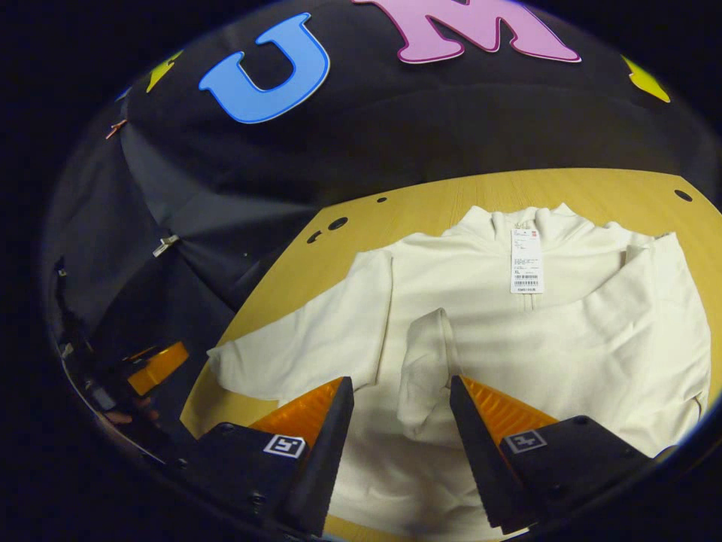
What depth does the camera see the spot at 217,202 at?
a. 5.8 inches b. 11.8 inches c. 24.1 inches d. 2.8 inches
c
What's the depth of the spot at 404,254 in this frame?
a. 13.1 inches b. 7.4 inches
a
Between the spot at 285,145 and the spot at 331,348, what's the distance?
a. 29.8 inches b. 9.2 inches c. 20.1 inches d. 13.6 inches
c
